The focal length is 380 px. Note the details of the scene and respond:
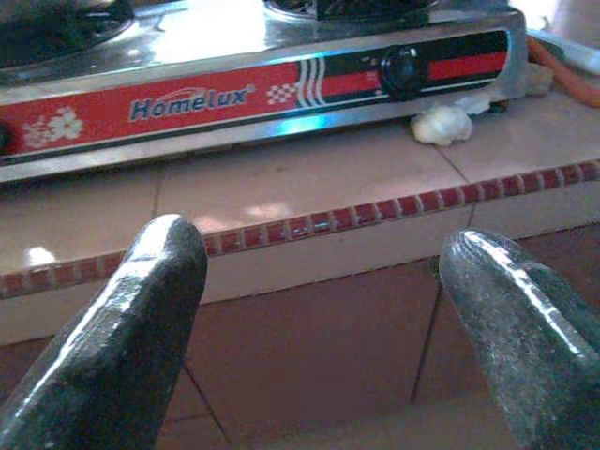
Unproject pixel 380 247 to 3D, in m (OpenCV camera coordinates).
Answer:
(0.070, 0.022, 0.348)

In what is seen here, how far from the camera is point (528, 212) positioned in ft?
1.160

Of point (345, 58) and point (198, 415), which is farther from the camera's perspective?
point (198, 415)

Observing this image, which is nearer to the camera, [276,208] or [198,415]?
[276,208]

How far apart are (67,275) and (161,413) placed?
0.281m

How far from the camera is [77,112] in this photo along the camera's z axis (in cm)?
33.3

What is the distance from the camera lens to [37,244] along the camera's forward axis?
0.315 meters

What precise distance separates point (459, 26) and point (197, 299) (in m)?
0.378

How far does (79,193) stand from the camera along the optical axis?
0.354 meters

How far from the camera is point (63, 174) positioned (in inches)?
13.66

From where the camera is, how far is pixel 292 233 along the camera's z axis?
0.318m

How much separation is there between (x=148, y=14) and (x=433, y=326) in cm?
59.3

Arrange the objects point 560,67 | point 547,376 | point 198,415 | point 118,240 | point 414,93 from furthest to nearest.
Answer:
point 198,415
point 560,67
point 414,93
point 118,240
point 547,376

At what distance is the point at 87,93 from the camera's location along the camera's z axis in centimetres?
33.2

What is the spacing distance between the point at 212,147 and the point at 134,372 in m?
0.310

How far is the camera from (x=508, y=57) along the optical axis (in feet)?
1.212

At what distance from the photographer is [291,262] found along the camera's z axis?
340mm

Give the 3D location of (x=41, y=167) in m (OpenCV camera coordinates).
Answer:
(-0.236, -0.050, 0.337)

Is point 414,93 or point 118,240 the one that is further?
point 414,93

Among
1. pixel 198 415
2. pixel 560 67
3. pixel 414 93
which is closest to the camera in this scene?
pixel 414 93

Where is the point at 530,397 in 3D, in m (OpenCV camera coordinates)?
(0.040, 0.031, 0.066)

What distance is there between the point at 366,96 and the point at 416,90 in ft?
0.165

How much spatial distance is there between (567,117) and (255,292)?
1.215 feet
